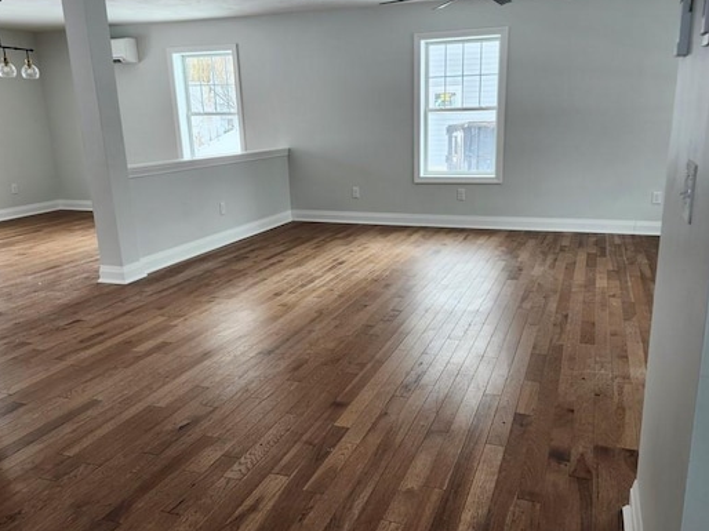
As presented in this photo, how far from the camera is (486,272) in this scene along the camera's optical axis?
15.5 ft

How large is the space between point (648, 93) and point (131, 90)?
6.44m

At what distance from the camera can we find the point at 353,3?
6.18m

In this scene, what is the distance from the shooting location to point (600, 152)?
5.96 meters

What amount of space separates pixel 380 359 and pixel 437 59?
14.7ft

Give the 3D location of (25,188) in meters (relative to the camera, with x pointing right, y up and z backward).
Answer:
(-4.72, 1.11, -8.28)

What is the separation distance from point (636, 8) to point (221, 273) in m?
4.76

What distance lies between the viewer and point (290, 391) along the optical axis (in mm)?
2708

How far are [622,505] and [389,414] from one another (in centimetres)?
97

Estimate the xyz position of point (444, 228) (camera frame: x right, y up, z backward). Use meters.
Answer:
(1.07, 0.44, -6.65)

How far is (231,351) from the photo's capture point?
322 cm

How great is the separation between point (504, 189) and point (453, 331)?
344 centimetres

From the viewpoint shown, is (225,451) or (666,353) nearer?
(666,353)

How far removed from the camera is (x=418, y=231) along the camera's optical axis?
6.56 m

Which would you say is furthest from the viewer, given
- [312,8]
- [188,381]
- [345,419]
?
[312,8]

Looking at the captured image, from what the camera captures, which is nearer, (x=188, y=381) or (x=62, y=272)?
(x=188, y=381)

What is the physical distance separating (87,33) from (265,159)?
2670 mm

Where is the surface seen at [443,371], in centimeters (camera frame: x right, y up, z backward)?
(45, -54, -286)

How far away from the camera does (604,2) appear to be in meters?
5.64

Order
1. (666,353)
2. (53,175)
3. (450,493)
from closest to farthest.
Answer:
1. (666,353)
2. (450,493)
3. (53,175)

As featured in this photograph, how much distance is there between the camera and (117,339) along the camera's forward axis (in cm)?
348

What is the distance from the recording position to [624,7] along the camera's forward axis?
18.3ft

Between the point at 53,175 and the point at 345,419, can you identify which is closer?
the point at 345,419
